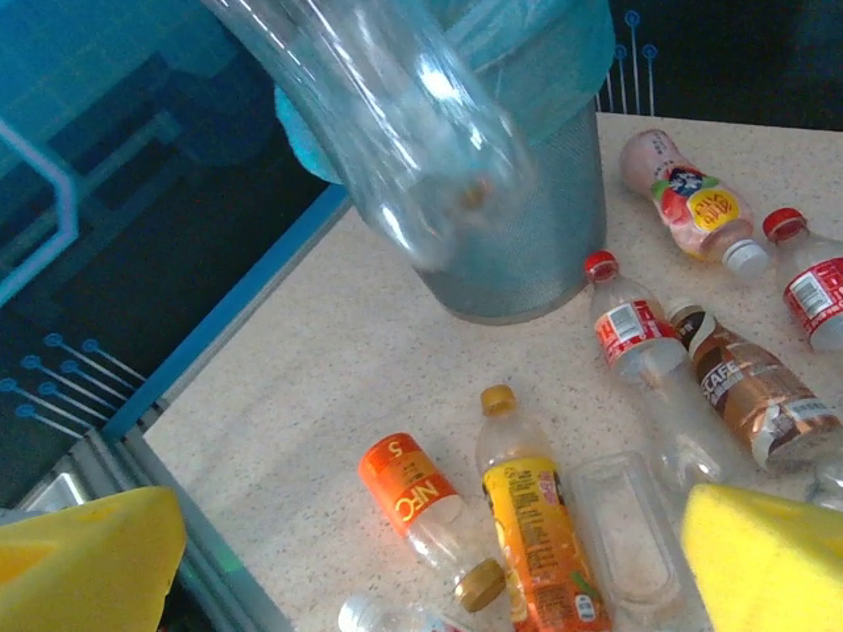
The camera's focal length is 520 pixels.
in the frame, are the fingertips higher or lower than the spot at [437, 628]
Higher

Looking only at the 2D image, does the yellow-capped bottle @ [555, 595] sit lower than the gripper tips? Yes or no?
Yes

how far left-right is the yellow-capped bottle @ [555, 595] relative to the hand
83 mm right

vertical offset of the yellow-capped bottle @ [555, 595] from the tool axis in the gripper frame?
234 mm down

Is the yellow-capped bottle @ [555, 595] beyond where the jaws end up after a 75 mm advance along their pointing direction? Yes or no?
Yes

